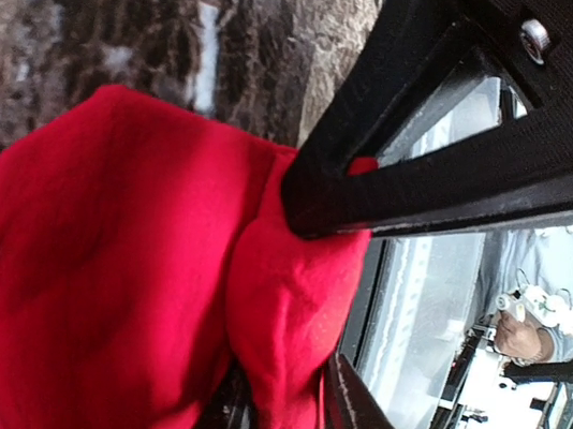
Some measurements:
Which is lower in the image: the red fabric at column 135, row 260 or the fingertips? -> The fingertips are lower in the image.
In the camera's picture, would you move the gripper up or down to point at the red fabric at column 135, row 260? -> Move the hand up.
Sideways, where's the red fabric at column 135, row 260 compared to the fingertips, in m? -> Close to 0.03 metres left.
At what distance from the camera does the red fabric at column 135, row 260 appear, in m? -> Roughly 0.06 metres.
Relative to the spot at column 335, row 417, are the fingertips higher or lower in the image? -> The fingertips are higher in the image.
